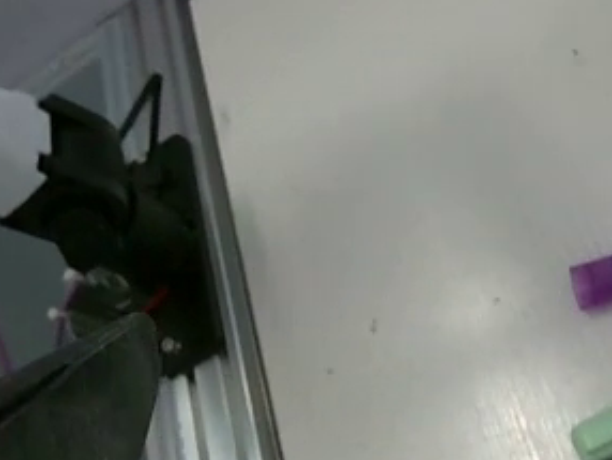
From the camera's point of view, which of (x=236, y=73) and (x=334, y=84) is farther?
(x=236, y=73)

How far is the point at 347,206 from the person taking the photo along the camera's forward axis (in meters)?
0.584

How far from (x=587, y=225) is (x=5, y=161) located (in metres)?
0.340

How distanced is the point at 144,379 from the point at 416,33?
505mm

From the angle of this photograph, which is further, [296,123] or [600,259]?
[296,123]

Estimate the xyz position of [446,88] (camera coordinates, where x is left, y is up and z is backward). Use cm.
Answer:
(-9.7, 9.7, -57.3)

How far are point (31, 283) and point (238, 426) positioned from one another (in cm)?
27.8

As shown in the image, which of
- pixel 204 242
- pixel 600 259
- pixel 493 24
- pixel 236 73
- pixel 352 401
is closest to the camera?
pixel 600 259

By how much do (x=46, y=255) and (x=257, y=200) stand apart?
22.1 cm

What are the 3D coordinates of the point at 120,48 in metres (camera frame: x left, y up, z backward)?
(0.168, 0.168, -0.807)

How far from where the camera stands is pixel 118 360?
13.7 cm

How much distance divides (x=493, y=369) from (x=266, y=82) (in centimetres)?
32.0

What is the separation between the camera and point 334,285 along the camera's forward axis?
1.849 ft

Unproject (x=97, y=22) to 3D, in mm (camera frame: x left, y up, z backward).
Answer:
(198, 200, -843)

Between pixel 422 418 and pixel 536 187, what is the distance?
0.509ft

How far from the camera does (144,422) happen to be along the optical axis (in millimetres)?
150

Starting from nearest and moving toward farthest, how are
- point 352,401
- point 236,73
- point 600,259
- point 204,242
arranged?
point 600,259, point 352,401, point 204,242, point 236,73

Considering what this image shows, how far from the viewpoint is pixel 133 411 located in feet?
0.471

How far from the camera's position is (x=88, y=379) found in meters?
0.126

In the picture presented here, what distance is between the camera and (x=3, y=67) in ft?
2.838

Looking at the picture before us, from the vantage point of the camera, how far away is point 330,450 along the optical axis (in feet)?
1.694

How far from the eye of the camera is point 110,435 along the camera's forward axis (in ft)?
0.439
